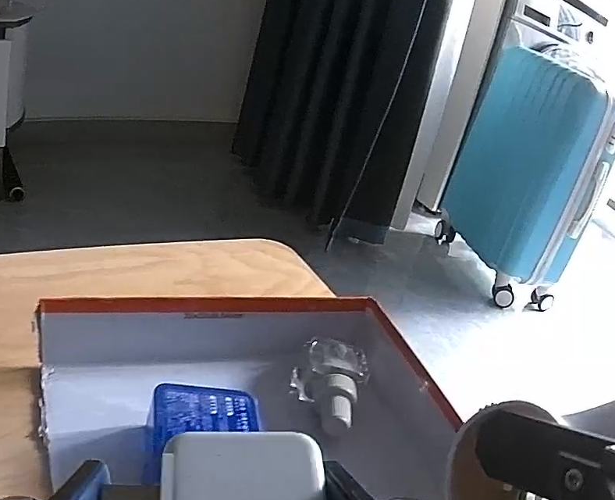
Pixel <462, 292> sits 145.8 cm from the camera.
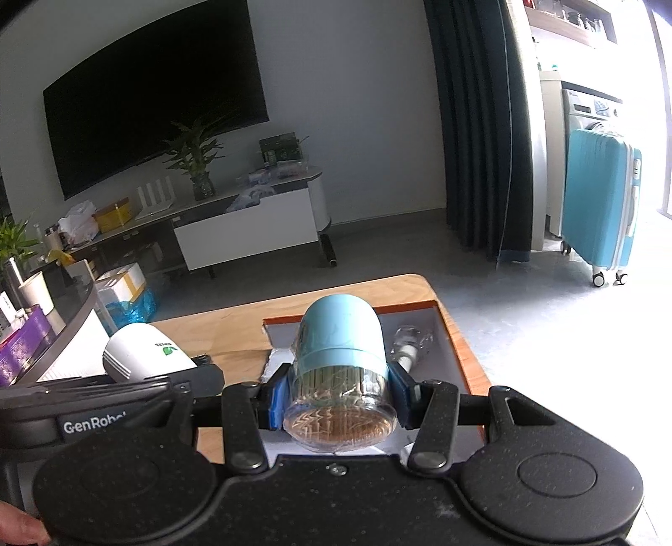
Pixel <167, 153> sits 121.1 cm from the camera.
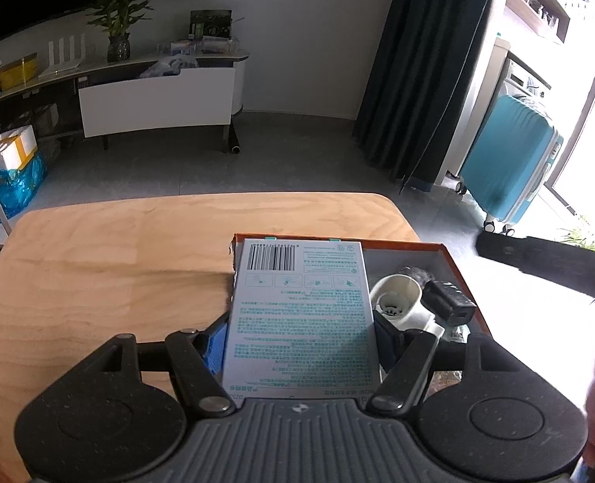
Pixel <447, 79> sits 90.7 cm from the camera.
